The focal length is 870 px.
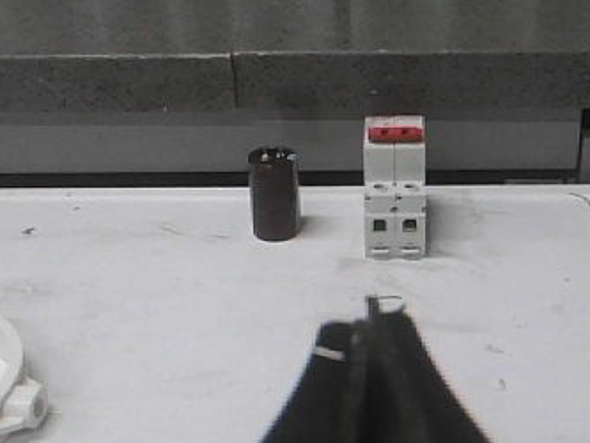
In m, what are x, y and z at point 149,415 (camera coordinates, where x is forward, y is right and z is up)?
(0.406, -0.064, -0.086)

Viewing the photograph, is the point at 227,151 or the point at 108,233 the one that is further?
the point at 227,151

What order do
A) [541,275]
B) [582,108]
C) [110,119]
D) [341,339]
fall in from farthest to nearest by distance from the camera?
[110,119]
[582,108]
[541,275]
[341,339]

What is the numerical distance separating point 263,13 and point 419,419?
0.58 metres

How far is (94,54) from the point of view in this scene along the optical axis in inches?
22.33

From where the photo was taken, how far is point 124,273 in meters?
0.51

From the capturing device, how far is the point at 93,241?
1.792 ft

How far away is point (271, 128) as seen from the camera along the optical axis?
588 mm

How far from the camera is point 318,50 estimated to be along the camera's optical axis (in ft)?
1.80

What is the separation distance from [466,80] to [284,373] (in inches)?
8.90

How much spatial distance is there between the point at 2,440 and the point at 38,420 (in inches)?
0.62

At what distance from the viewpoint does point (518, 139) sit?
1.876 feet

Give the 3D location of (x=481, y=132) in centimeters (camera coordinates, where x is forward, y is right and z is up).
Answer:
(57.2, 12.4, 5.9)

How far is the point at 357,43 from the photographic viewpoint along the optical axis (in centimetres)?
55.7

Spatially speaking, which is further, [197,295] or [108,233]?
[108,233]

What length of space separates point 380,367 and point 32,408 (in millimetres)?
333

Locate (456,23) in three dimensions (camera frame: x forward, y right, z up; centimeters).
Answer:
(58.9, 11.1, 13.6)

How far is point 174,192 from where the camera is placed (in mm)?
599

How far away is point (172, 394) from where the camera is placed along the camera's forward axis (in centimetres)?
41.8

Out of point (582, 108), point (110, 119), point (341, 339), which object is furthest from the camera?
point (110, 119)

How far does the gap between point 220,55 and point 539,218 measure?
0.739 feet

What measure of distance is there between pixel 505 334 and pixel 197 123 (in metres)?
0.26
